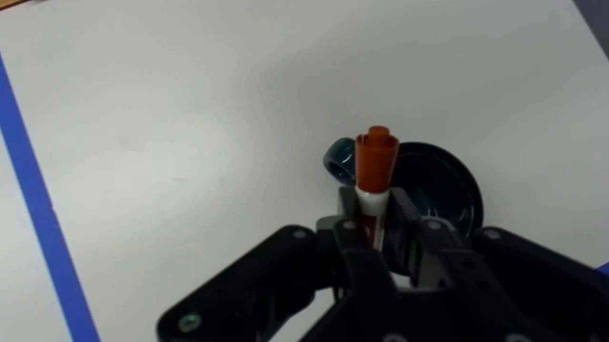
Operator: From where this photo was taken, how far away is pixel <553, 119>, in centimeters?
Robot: The camera is 37.2 cm from pixel <553, 119>.
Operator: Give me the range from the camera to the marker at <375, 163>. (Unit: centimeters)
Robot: About 15.2 cm.
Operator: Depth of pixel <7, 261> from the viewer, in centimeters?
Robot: 33.8 cm from the camera.
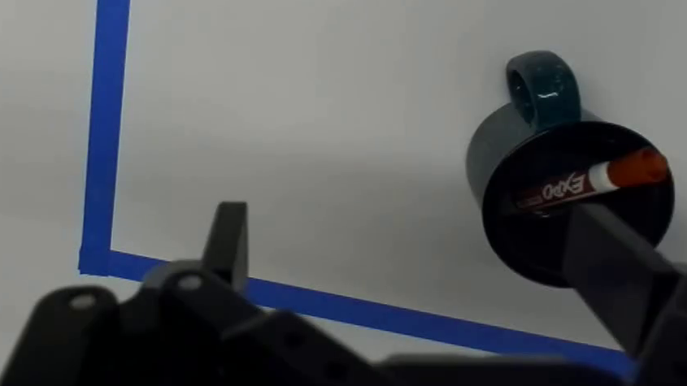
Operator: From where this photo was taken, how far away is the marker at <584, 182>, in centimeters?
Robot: The camera is 36.1 cm from the marker at <584, 182>.
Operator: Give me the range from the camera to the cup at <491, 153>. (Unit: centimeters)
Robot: About 36.8 cm.
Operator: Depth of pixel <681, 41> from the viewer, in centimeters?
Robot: 40.4 cm from the camera.
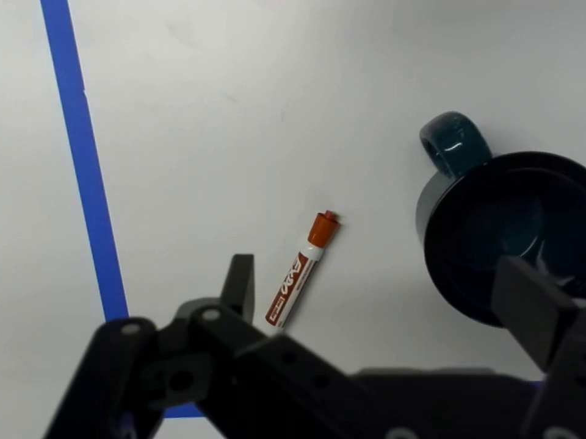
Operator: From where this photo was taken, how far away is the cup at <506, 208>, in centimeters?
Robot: The camera is 32.1 cm from the cup at <506, 208>.
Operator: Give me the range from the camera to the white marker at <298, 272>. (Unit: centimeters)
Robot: About 35.6 cm.
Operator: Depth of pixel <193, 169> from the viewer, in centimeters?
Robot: 36.8 cm from the camera.
